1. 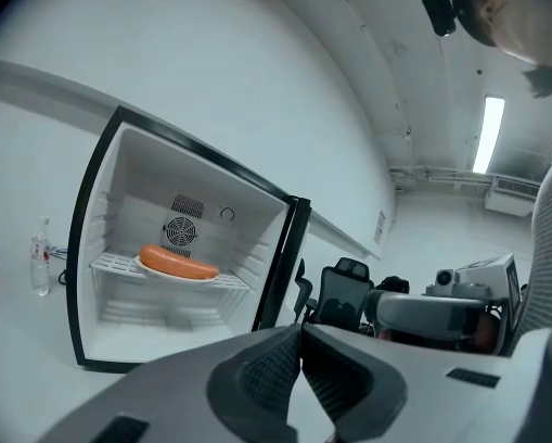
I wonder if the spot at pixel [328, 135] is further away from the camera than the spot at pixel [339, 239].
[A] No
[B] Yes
[A] No
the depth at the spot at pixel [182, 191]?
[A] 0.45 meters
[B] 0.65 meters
[A] 0.45 meters
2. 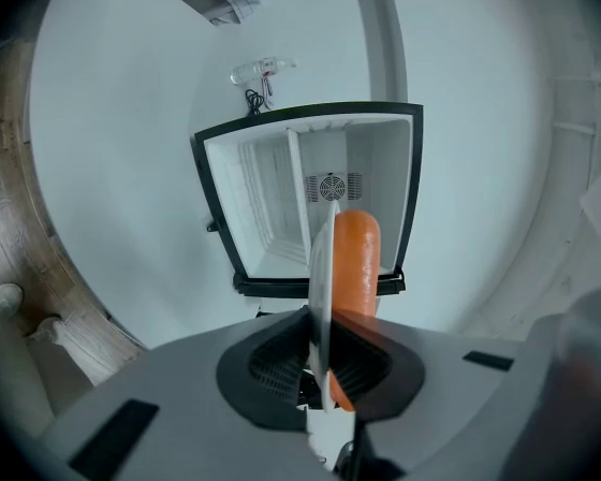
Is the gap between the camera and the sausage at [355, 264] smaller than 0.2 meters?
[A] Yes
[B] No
[A] Yes
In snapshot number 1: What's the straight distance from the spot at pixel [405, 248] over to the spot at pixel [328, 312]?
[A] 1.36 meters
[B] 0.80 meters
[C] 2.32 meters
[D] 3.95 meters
[C] 2.32 meters
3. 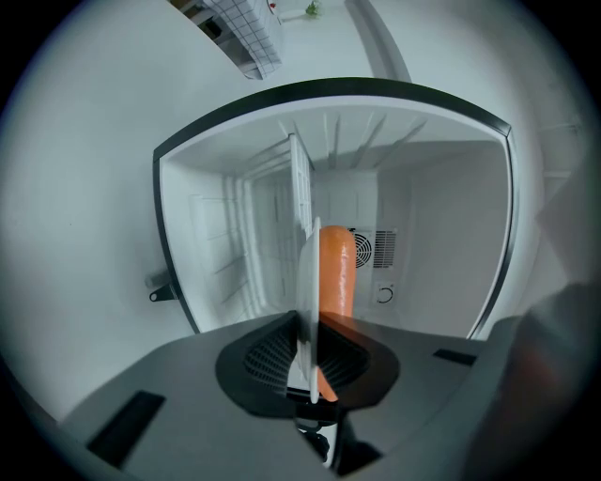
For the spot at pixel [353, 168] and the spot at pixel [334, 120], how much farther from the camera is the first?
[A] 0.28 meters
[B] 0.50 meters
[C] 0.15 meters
[C] 0.15 meters
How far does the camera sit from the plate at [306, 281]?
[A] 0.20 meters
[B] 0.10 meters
[B] 0.10 meters
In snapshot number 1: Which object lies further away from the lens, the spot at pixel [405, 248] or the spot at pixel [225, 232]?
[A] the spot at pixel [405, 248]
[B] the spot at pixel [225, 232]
[A] the spot at pixel [405, 248]
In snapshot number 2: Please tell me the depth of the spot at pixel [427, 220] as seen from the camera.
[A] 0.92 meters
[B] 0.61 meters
[A] 0.92 meters
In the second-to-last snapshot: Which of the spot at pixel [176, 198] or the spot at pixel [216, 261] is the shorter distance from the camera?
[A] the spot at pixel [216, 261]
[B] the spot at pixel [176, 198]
[B] the spot at pixel [176, 198]
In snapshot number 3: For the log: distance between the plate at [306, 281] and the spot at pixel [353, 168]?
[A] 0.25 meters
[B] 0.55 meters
[A] 0.25 meters
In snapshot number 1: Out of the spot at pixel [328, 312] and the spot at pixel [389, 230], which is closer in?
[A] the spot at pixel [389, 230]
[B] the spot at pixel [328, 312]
[B] the spot at pixel [328, 312]
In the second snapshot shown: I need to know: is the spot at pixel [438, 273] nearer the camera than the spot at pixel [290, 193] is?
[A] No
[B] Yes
[A] No
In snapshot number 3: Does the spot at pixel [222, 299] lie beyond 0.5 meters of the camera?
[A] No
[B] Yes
[A] No
